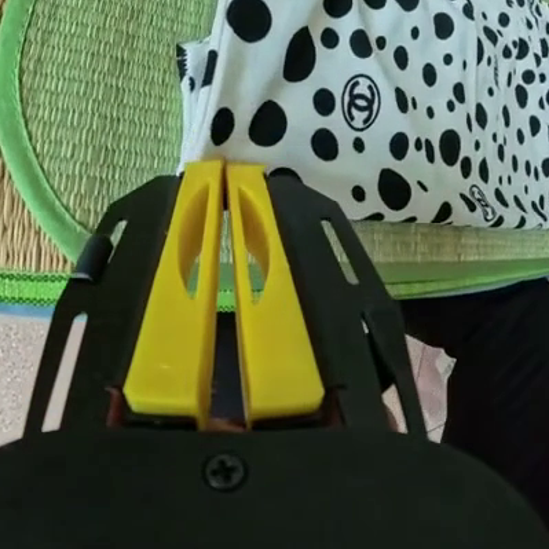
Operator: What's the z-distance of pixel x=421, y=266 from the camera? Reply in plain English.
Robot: Roughly 17.2 inches.
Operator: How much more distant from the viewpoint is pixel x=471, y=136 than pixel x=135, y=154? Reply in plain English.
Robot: Pixel x=471, y=136 is 8.2 inches farther back.
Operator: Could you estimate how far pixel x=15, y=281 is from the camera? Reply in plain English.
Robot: It's roughly 8.9 inches from the lens.
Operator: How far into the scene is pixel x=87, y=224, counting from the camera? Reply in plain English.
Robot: Close to 9.3 inches.
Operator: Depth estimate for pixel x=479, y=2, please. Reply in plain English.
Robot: Estimated at 18.1 inches.
